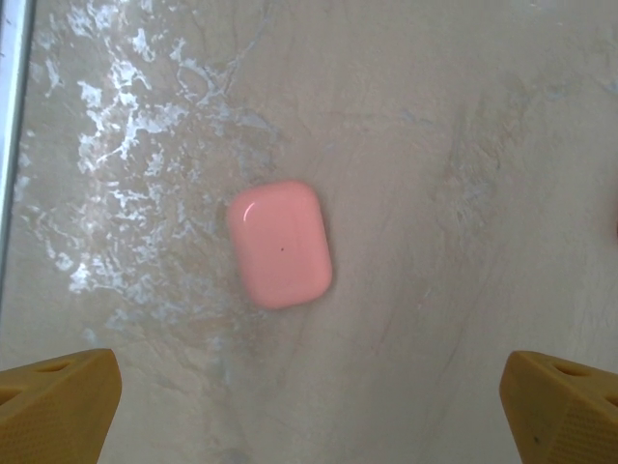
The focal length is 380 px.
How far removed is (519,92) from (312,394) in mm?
201

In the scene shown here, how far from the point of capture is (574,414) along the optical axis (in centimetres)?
7.0

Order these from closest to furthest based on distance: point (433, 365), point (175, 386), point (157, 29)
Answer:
point (157, 29) → point (175, 386) → point (433, 365)

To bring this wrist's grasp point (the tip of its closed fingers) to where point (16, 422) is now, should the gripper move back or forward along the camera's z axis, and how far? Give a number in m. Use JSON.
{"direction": "back", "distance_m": 0.030}

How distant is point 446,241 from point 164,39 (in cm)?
17.6

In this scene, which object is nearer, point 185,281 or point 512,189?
point 185,281

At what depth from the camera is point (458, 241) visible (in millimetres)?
212

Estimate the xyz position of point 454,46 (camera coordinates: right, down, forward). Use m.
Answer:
(0.077, -0.095, 0.197)

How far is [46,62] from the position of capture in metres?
0.170

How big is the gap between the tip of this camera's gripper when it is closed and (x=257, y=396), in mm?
128

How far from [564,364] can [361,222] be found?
4.99 inches

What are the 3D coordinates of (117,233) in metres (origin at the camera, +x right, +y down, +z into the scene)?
(-0.092, 0.002, 0.184)

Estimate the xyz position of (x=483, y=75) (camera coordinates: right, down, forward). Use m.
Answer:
(0.094, -0.082, 0.202)

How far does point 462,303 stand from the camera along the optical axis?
0.217m

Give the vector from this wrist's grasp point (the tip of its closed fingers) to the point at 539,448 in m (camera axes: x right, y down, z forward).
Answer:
(0.049, 0.013, -0.014)

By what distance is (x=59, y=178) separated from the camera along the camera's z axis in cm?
17.7

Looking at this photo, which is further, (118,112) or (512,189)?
(512,189)

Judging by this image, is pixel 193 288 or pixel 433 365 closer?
pixel 193 288

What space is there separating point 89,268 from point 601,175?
11.22 inches

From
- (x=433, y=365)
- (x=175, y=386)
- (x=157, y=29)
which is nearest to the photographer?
(x=157, y=29)

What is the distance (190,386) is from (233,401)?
24 millimetres

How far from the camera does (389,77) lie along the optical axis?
194 millimetres

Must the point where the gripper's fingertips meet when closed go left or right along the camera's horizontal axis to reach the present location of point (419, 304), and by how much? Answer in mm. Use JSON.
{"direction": "right", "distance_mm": 63}

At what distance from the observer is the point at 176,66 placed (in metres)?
0.178

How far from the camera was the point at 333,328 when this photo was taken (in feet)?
0.680

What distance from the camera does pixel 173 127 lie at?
0.596 ft

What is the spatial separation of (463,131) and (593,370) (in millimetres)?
151
